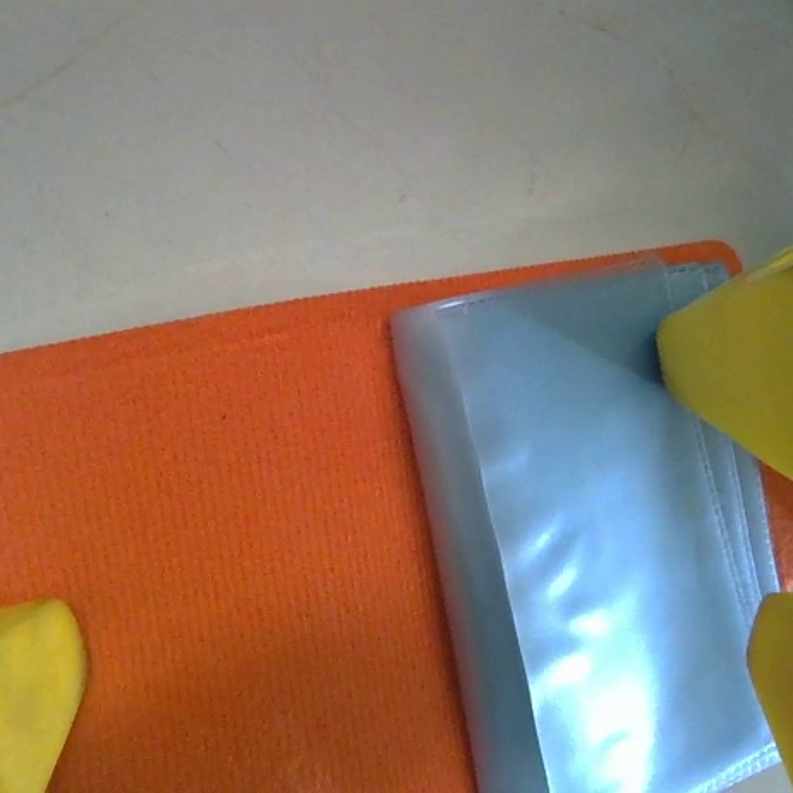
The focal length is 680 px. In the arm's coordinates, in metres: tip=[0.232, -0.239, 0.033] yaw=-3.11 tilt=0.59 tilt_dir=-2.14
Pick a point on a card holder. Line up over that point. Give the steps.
Card holder: pixel (601, 543)
Where the gripper would land: (373, 598)
Error right in the picture ≈ 0.038 m
Error up in the picture ≈ 0.007 m
Picture right, in the arm's axes = (cos(yaw), sin(yaw)) = (cos(-3.11), sin(-3.11)) = (-1.000, -0.032)
Picture up, in the arm's axes = (-sin(yaw), cos(yaw)) = (0.032, -1.000)
Move = error right * picture right + error up * picture up = 0.038 * (-1.000, -0.032) + 0.007 * (0.032, -1.000) = (-0.038, -0.008) m
New position = tip + move = (0.232, -0.239) + (-0.038, -0.008) = (0.194, -0.247) m
Length of the move = sqrt((-0.038)^2 + (-0.008)^2) = 0.039 m
Lined up to begin with (within 0.02 m)? 0.039 >= 0.02, so no
